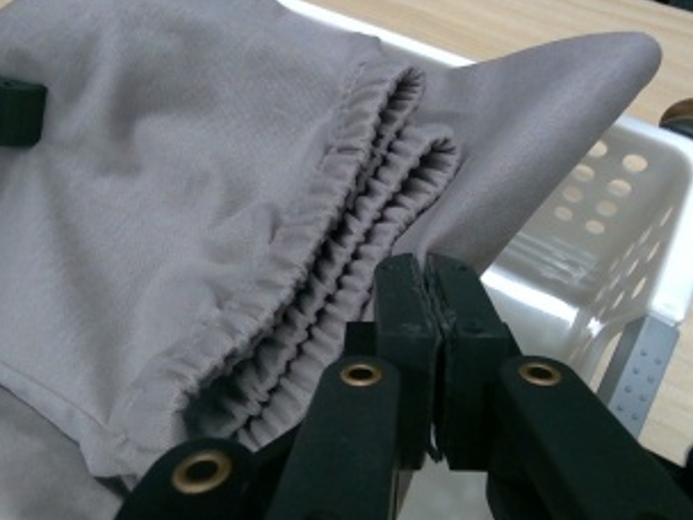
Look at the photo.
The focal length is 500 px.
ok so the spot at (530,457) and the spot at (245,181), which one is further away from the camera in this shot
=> spot at (245,181)
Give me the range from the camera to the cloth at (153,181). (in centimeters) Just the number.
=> 20.5
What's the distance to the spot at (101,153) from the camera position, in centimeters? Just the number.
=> 20.4
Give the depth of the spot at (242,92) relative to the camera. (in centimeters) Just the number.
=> 20.0
